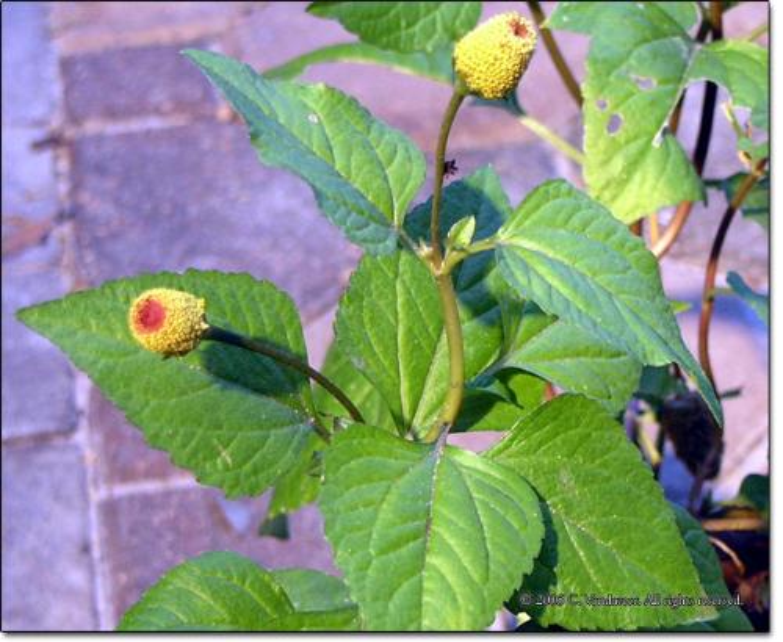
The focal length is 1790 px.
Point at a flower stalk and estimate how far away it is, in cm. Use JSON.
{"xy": [290, 364], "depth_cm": 48.2}
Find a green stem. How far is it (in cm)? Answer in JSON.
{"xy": [447, 285], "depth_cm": 46.9}
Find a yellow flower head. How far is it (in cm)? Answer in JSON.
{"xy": [495, 55], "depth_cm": 43.0}
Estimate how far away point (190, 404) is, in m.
0.504
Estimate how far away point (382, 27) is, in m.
0.671
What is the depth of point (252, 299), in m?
0.519
